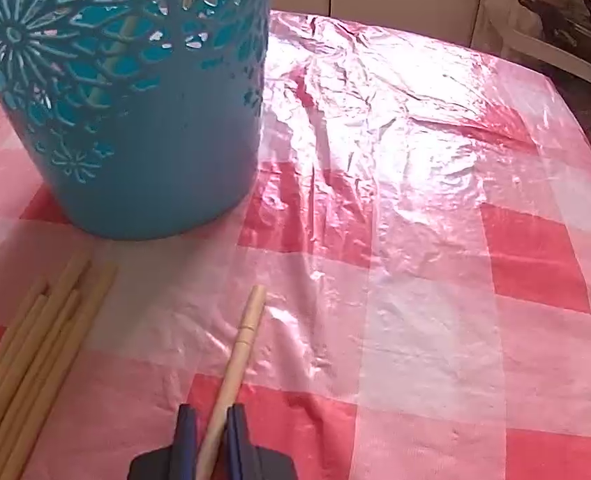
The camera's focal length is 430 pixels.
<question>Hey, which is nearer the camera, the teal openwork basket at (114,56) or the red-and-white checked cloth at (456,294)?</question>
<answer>teal openwork basket</answer>
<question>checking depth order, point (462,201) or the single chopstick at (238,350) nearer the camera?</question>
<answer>single chopstick at (238,350)</answer>
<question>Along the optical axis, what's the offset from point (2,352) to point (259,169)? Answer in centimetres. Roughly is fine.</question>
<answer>8</answer>
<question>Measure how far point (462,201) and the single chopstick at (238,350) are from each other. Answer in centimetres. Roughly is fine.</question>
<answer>13</answer>
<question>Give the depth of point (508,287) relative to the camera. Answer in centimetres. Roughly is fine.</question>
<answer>17</answer>
